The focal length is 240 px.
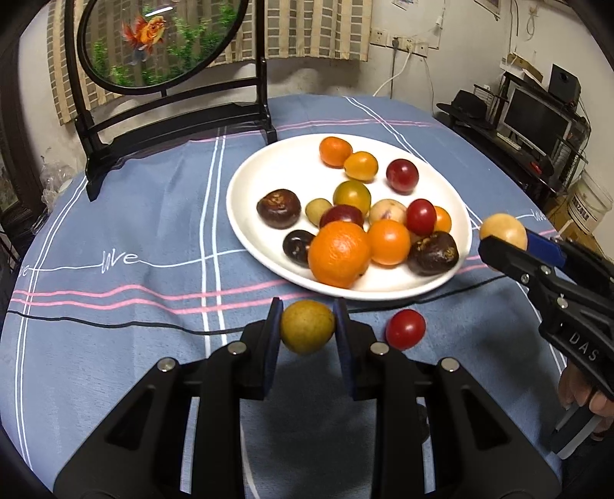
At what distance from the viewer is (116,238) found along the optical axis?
203 mm

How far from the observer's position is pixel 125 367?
0.420 ft

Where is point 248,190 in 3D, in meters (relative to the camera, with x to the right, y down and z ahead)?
(-0.061, -0.056, 0.239)

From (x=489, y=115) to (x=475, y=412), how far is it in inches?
59.60

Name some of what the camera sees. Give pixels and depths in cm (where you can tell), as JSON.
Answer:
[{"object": "white plate", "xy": [269, 169], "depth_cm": 27.0}, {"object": "small yellow-green fruit", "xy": [307, 326], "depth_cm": 10.1}, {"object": "monitor", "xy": [537, 119]}, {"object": "blue striped cloth", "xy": [115, 230], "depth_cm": 21.7}, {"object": "loose red tomato", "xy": [406, 329], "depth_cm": 14.4}, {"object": "black stand", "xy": [173, 115]}]

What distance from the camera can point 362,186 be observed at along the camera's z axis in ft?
0.712

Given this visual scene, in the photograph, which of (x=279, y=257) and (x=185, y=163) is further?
(x=185, y=163)

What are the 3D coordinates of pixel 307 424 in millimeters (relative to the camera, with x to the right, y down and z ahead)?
(1, 117, 120)

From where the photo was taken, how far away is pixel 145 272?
18.3 centimetres

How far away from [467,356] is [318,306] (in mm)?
146

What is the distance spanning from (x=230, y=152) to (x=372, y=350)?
354 millimetres

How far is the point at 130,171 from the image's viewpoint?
1.019ft

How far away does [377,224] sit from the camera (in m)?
0.186

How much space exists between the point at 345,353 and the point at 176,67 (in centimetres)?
43.5

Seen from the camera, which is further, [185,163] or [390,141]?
[390,141]

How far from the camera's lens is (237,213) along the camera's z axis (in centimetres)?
20.2

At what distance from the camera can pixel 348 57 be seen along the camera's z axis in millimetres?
721

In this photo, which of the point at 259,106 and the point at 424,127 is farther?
the point at 424,127
